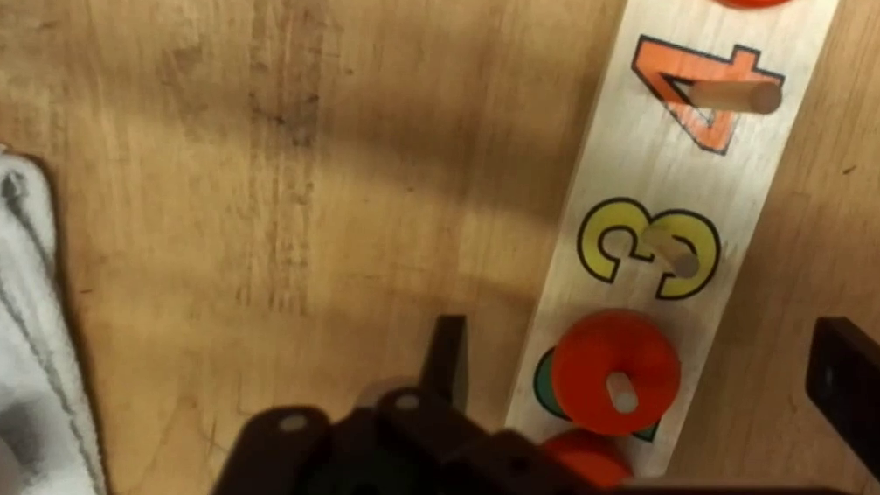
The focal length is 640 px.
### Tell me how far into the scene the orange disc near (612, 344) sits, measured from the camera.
It's about 18.2 cm away.

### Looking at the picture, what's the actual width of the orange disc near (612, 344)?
Something like 3.7 cm.

